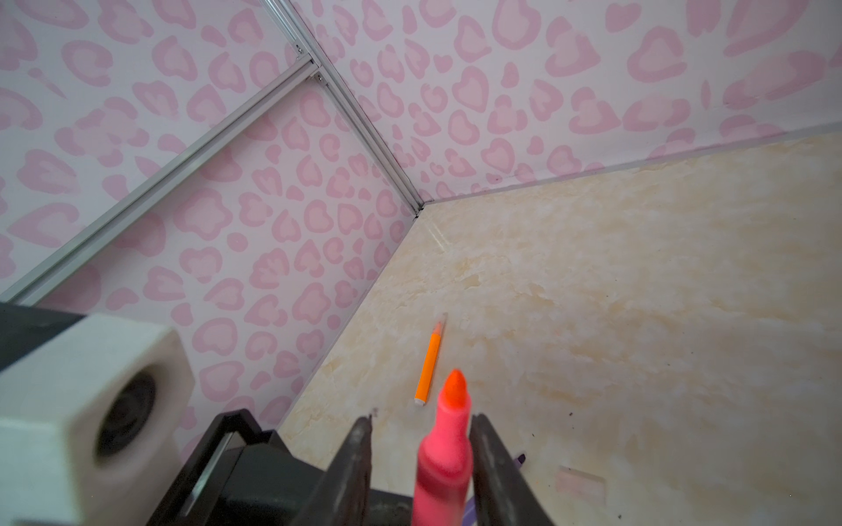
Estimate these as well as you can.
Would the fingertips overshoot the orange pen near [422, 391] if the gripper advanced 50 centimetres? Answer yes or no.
Yes
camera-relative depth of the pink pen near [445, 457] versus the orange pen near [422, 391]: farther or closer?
Closer
